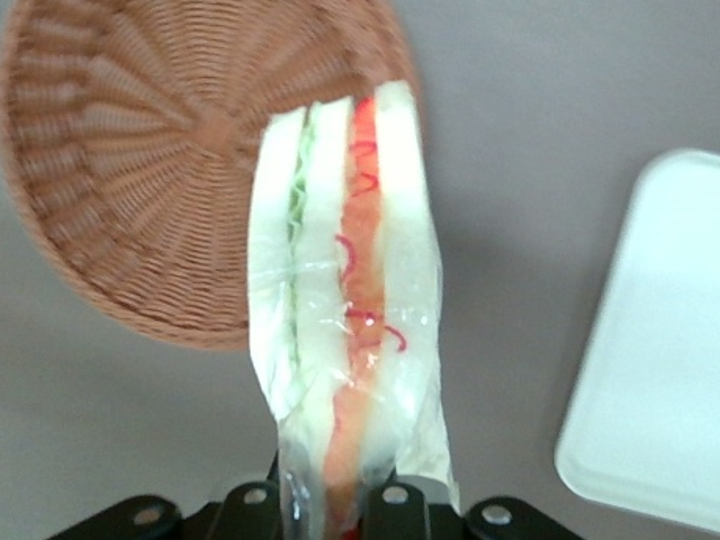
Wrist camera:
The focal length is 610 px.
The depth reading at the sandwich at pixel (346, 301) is 15.3 cm.
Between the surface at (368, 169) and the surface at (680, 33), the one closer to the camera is the surface at (368, 169).
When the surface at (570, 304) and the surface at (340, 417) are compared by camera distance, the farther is the surface at (570, 304).
